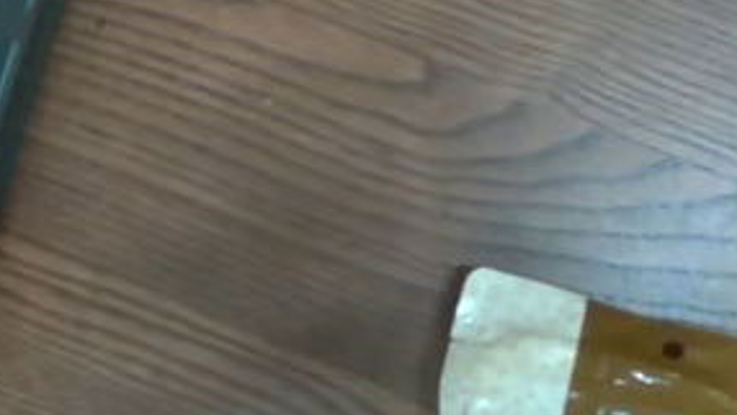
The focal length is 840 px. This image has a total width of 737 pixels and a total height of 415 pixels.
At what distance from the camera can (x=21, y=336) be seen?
33.9 centimetres

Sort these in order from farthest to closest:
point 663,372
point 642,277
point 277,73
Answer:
1. point 277,73
2. point 642,277
3. point 663,372

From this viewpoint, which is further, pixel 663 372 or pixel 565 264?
pixel 565 264

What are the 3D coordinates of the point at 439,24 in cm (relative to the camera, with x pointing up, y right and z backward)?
(6.9, 2.8, -32.3)

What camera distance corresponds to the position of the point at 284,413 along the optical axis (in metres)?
0.325

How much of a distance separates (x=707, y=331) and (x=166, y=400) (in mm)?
208

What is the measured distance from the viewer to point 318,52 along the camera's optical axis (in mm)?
328

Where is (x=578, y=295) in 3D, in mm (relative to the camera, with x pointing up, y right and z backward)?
(-31, 75, -292)

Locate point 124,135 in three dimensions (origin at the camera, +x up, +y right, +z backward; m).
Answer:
(0.028, -0.094, -0.337)

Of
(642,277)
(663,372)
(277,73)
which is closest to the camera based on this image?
(663,372)

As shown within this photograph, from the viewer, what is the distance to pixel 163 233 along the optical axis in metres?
0.333

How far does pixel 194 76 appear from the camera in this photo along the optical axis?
33.4 cm

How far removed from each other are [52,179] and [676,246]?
0.243 metres

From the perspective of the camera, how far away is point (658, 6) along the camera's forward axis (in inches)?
12.32

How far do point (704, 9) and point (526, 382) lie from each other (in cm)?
15.6

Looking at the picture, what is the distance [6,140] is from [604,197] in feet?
0.747

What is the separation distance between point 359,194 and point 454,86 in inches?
2.16

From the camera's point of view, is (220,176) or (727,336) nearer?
(727,336)

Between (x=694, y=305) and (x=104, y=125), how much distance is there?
238 mm

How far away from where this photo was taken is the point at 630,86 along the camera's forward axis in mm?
313

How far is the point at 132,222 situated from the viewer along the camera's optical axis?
1.099 ft

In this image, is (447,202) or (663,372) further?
(447,202)

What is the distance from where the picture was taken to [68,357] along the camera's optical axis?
0.336 meters
